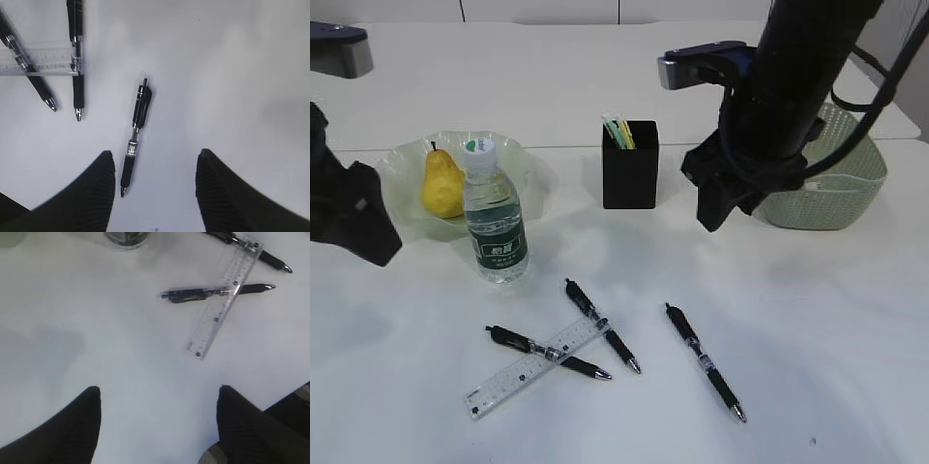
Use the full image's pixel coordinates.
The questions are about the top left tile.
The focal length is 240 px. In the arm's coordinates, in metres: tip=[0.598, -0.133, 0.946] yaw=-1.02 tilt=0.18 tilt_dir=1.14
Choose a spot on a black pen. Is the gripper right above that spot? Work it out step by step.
Black pen: pixel (136, 137)
Where the gripper would land: (164, 93)
Error right in the picture ≈ -0.032 m
Error up in the picture ≈ -0.051 m
Picture right, in the arm's axes = (cos(yaw), sin(yaw)) = (cos(-1.02), sin(-1.02)) = (0.523, -0.852)
Picture up, in the arm's axes = (-sin(yaw), cos(yaw)) = (0.852, 0.523)
Move = error right · picture right + error up · picture up = -0.032 · (0.523, -0.852) + (-0.051) · (0.852, 0.523) = (-0.060, 0.001) m
Goal = tip + move = (0.598, -0.133) + (-0.060, 0.001) = (0.538, -0.132) m
Distance to move = √((-0.060)² + 0.001²) = 0.060 m
Lined up (within 0.02 m)? 0.060 ≥ 0.02, so no
